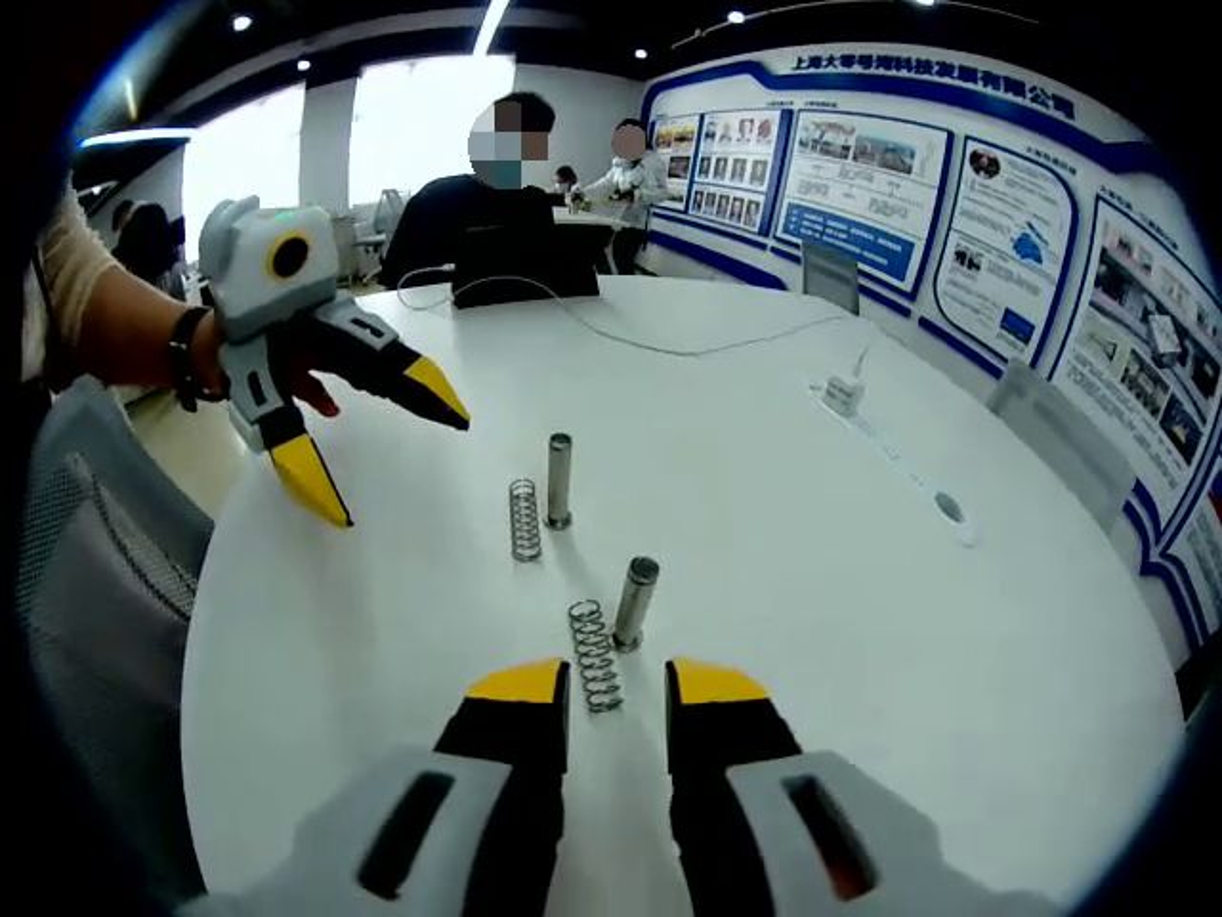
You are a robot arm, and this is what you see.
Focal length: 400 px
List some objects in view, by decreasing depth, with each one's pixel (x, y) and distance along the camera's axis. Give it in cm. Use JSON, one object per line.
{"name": "white display board", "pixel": [674, 140], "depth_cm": 294.3}
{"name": "white display board", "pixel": [736, 161], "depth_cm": 238.5}
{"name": "gray chair", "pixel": [829, 274], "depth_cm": 158.0}
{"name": "black laptop", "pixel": [501, 264], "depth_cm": 50.5}
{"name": "white power strip", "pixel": [829, 396], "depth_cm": 39.2}
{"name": "white power adapter", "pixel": [842, 396], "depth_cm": 37.6}
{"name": "metal spring", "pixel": [522, 493], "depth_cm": 22.9}
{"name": "metal pin", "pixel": [560, 446], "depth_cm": 19.2}
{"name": "metal spring", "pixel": [594, 654], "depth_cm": 16.9}
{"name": "metal pin", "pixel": [642, 574], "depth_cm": 14.0}

